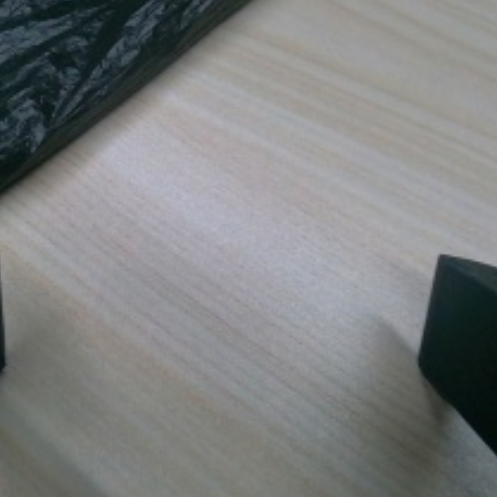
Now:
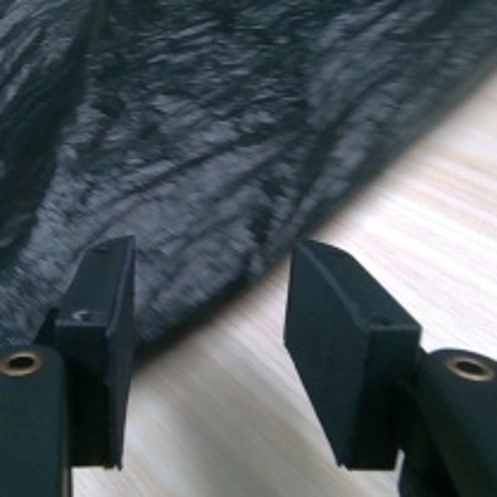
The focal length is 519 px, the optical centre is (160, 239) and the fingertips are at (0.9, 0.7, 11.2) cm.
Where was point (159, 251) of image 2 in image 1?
out of view
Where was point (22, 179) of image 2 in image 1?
out of view
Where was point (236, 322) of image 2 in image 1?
[19, 196]
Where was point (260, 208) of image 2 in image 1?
[48, 79]
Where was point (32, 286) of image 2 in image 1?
out of view
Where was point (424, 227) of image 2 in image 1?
[221, 99]
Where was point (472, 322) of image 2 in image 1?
[260, 184]
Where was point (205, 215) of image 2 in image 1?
out of view
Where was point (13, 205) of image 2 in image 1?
out of view
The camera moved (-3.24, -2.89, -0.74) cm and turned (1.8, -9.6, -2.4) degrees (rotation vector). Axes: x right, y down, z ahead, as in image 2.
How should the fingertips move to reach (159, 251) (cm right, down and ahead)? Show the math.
In image 1: out of view, so can't triangulate
Depth ~ 14.0 cm
Right of the camera = (x - centre x) * depth / focal length = (159 - 160) * 14.0 / 519 = 0.0 cm
Down from the camera = (y - centre y) * depth / focal length = (251 - 239) * 14.0 / 519 = 0.3 cm
From the fingertips = (right, down, depth) - fingertips = (0.0, 0.3, 14.0) - (0.9, 0.7, 11.2) = (-0.9, -0.4, 2.8) cm
Would the fingertips close on that exact spot? no
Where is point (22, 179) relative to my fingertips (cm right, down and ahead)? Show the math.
In image 1: out of view, so can't triangulate
Depth ~ 16.0 cm
Right of the camera = (x - centre x) * depth / focal length = (22 - 160) * 16.0 / 519 = -4.3 cm
Down from the camera = (y - centre y) * depth / focal length = (179 - 239) * 16.0 / 519 = -1.8 cm
From the fingertips = (right, down, depth) - fingertips = (-4.3, -1.8, 16.0) - (0.9, 0.7, 11.2) = (-5.2, -2.5, 4.8) cm
Would the fingertips close on that exact spot? no
